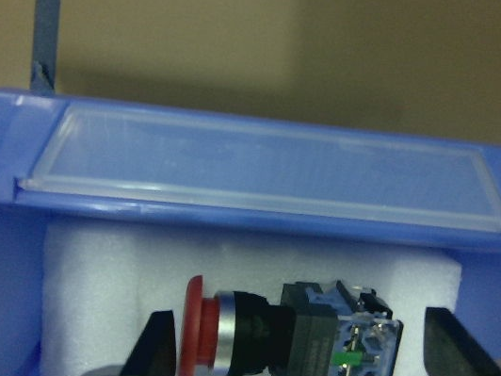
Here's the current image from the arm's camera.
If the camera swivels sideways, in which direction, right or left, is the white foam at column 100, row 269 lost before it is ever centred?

Right

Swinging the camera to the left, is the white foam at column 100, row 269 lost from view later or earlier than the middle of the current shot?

Later

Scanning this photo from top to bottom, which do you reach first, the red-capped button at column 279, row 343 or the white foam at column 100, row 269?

The white foam

